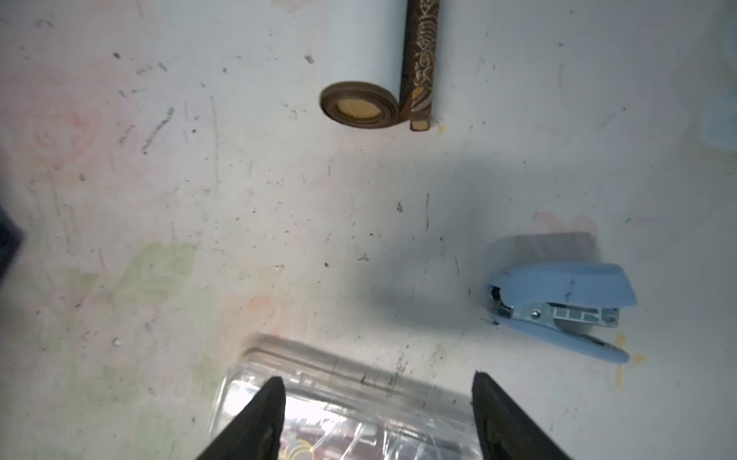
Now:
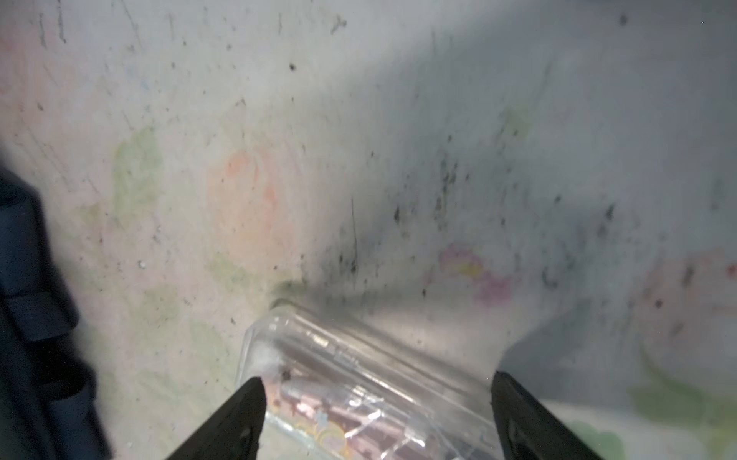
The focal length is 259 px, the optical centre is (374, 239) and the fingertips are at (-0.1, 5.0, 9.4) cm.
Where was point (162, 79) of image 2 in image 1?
[223, 222]
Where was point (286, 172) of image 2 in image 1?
[296, 323]
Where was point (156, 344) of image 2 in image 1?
[85, 421]
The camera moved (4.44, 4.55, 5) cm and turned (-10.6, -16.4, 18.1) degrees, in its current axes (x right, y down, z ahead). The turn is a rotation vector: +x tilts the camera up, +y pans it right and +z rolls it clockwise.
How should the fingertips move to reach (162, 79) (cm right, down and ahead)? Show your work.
Match in image 1: (223, 222)
Lens distortion: small
Without the rotation = (223, 222) rotated by (10.6, 16.4, -18.1) degrees = (303, 211)
Shift in x = 303 - 162 = 141 px
Pixels from centre = 303 - 374 = -71 px
Depth = (focal length × move right - pixels from centre × move ahead) / shift = (259 × 4.44 - (-71) × 5) / 141 = (1149.96 - (-355)) / 141 = 1504.96 / 141 = 10.7 cm
Right of the camera ≈ -8.8 cm
Down from the camera ≈ -6.3 cm
Offset = (right, down, depth) - fingertips = (-8.8, -6.3, 10.7) - (-0.1, 5.0, 9.4) = (-8.7, -11.3, 1.3) cm
Would closing now pinch that exact spot? no
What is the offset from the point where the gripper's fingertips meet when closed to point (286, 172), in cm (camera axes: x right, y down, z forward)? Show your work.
Match in image 1: (296, 323)
Lens distortion: small
Without the rotation = (296, 323) rotated by (10.6, 16.4, -18.1) degrees = (393, 278)
Shift in x = 393 - 286 = 107 px
Pixels from centre = 393 - 374 = 19 px
Depth = (focal length × move right - pixels from centre × move ahead) / shift = (259 × 4.44 - 19 × 5) / 107 = (1149.96 - 95) / 107 = 1054.96 / 107 = 9.9 cm
Right of the camera ≈ -3.4 cm
Down from the camera ≈ -2.4 cm
Offset = (right, down, depth) - fingertips = (-3.4, -2.4, 9.9) - (-0.1, 5.0, 9.4) = (-3.3, -7.4, 0.5) cm
Would closing now pinch that exact spot? no
